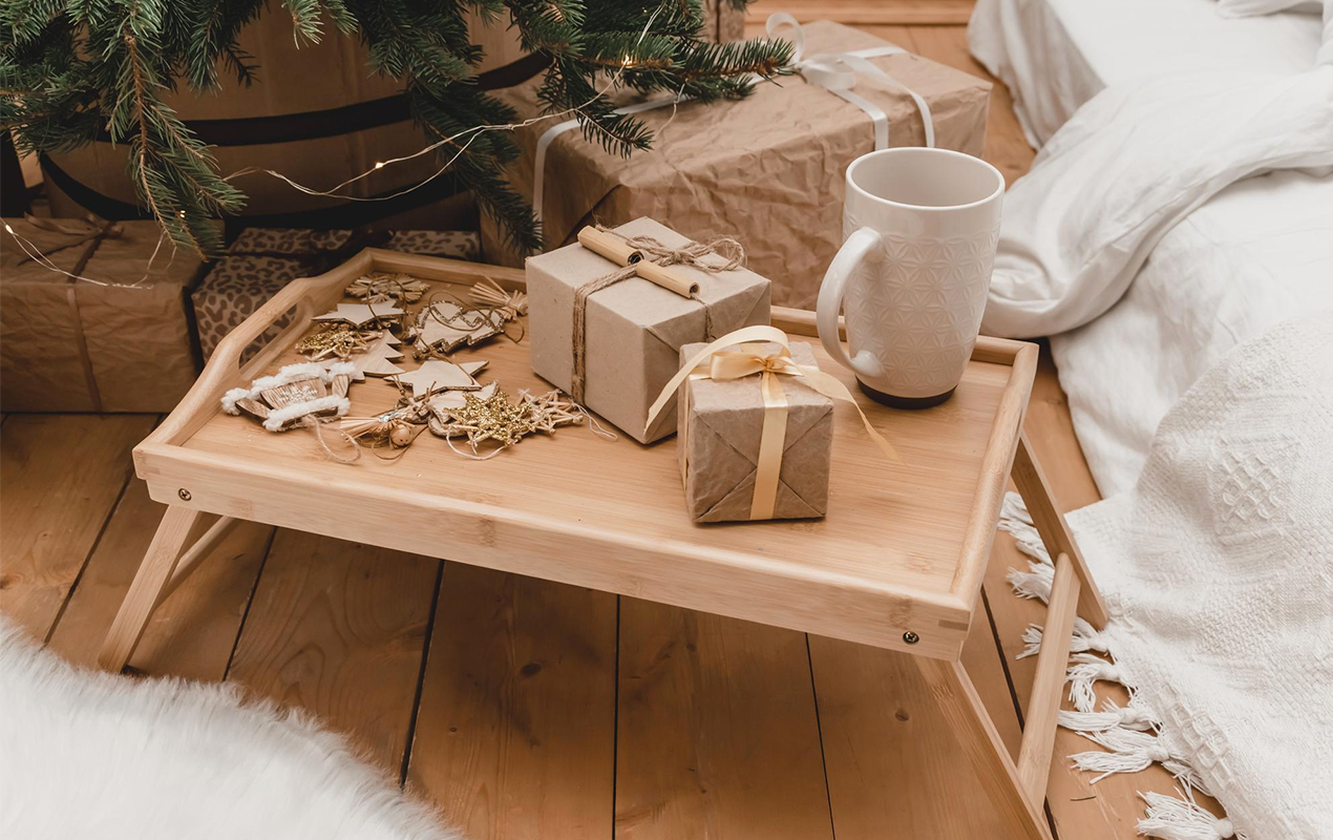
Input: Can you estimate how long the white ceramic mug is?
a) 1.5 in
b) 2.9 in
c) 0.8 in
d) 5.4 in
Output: d
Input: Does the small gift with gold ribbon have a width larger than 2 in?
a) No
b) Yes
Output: b
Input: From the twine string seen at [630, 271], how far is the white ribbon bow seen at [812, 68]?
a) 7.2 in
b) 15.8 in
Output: b
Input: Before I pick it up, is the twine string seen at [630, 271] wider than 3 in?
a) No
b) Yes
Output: b
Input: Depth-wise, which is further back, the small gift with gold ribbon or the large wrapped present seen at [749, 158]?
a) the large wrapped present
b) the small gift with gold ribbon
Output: a
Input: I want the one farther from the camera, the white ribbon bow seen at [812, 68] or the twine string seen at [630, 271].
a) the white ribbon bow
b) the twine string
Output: a
